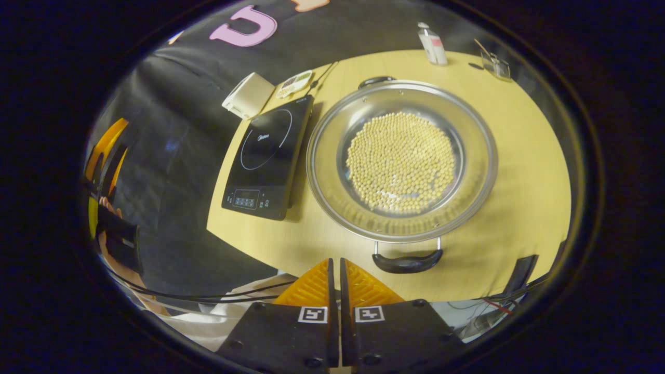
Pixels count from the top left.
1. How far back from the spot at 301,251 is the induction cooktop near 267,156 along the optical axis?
about 48 millimeters
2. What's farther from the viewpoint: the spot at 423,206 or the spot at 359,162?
the spot at 359,162
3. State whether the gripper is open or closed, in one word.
Closed
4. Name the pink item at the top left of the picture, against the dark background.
A letter U
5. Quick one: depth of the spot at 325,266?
about 121 millimeters
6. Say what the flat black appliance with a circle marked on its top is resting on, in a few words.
On the wooden table
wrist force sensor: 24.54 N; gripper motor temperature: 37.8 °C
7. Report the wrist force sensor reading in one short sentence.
The wrist force sensor reads 24.54 N.
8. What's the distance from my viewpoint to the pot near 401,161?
about 240 millimeters
